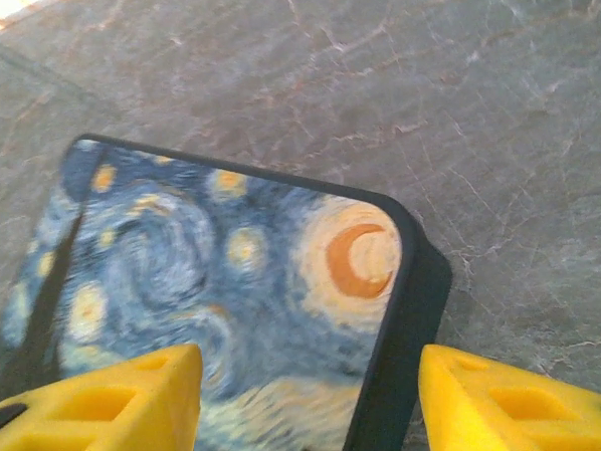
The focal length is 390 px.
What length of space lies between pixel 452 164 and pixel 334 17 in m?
0.119

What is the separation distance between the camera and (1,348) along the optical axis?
175 millimetres

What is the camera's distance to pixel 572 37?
0.522ft

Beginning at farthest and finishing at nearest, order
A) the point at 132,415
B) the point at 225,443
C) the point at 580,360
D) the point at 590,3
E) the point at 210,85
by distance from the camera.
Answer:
1. the point at 210,85
2. the point at 590,3
3. the point at 580,360
4. the point at 225,443
5. the point at 132,415

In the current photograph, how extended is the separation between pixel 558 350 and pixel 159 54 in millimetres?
315

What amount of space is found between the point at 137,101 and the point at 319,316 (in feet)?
0.869

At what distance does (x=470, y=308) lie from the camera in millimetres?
155

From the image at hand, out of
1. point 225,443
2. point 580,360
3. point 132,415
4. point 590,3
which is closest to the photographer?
point 132,415

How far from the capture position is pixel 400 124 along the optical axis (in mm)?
189

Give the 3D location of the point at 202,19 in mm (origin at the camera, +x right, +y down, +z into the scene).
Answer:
(-72, -152, 287)

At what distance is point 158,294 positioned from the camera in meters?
0.135

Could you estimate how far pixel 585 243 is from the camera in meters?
0.141

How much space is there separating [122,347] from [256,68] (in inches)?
7.15

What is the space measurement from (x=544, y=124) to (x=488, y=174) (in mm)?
29

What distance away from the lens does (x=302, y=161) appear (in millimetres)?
212

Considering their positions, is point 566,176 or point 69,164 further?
point 69,164

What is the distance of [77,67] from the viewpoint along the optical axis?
36.3 centimetres

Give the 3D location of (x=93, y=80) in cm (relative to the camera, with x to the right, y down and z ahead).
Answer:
(-18.0, -12.6, 34.2)

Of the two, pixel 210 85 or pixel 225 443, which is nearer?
pixel 225 443

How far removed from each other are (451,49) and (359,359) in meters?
0.158

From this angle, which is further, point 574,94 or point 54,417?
point 574,94

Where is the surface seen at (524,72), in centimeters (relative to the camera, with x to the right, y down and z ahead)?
(9.7, -6.6, 16.5)

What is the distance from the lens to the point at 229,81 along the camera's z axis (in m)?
0.256
